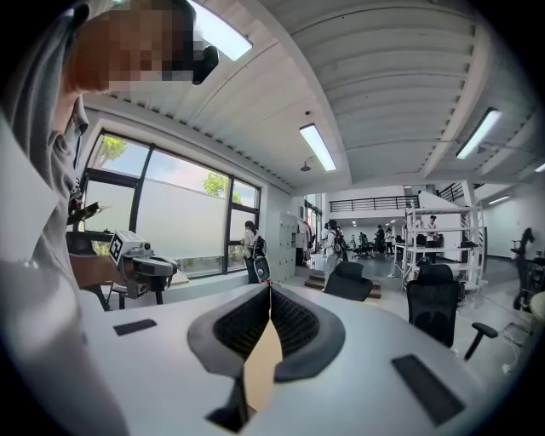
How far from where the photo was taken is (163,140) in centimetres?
146.0

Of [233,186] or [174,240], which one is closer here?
[174,240]

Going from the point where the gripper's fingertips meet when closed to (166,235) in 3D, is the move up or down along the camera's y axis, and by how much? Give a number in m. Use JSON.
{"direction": "down", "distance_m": 0.185}

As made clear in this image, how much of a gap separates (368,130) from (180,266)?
3.90 m

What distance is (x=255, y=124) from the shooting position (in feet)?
5.53

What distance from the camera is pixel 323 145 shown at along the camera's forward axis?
62.34 inches

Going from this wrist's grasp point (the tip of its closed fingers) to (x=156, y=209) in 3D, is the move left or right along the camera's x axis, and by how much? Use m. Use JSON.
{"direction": "left", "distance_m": 1.826}

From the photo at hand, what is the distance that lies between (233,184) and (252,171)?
512 mm

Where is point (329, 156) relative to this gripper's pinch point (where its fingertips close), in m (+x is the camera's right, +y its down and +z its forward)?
(0.940, -1.077, 1.701)

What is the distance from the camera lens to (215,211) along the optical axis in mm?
2528

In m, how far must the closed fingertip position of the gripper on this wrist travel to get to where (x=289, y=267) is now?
3.42

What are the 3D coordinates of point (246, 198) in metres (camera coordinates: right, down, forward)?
(-0.621, -0.568, 3.236)

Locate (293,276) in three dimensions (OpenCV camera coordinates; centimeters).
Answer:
(64.2, 157.5, 348.5)

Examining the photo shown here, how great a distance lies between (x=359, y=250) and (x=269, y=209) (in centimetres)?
402.0

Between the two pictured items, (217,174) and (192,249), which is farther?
(217,174)

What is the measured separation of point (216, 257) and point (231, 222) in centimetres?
82.1

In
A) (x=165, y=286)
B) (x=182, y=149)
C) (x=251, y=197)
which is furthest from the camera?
(x=251, y=197)

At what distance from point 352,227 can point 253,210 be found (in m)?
4.41

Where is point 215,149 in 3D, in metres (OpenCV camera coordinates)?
(-0.987, -1.270, 2.011)

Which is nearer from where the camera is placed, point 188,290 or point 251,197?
point 188,290

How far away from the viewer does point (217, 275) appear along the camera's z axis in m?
2.46

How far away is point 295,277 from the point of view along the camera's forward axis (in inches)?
138.07

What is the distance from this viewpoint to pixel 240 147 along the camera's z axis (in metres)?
2.24

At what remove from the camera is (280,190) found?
3.82 m

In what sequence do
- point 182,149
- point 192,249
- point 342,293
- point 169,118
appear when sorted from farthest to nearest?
point 192,249
point 182,149
point 169,118
point 342,293

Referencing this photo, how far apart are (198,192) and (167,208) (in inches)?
25.51

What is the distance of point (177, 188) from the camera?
1.94m
